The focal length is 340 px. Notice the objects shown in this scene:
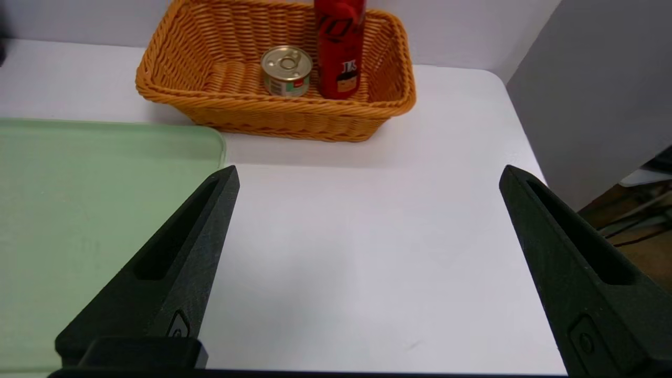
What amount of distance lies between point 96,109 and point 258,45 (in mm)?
224

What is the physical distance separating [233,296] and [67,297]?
0.146 meters

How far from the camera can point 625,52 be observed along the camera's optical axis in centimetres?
55.5

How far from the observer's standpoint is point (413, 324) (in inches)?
12.67

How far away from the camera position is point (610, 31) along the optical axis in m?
0.541

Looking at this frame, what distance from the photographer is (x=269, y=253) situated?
34.8 centimetres

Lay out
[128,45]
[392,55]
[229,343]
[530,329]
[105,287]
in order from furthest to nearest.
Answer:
1. [128,45]
2. [392,55]
3. [530,329]
4. [229,343]
5. [105,287]

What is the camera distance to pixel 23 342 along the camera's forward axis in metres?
0.282

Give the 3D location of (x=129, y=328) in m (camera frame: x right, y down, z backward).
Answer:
(-0.038, 0.025, -0.061)

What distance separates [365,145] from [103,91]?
1.162 feet

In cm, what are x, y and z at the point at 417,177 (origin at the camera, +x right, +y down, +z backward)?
(9.7, -1.7, -42.1)

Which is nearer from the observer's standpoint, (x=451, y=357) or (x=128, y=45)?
(x=451, y=357)

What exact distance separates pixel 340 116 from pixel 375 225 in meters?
0.125

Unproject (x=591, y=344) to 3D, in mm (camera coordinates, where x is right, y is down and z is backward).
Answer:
(54, 32, -71)

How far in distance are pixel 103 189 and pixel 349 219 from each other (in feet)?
0.886

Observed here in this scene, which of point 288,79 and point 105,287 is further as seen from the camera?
point 288,79

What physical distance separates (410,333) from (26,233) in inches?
15.21

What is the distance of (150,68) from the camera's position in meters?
0.360

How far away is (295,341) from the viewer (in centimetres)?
30.4

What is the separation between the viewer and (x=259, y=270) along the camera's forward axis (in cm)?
33.6

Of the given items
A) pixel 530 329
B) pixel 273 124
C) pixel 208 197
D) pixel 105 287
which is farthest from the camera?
pixel 273 124

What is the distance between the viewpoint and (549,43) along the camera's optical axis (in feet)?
1.883

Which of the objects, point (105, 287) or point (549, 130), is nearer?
point (105, 287)
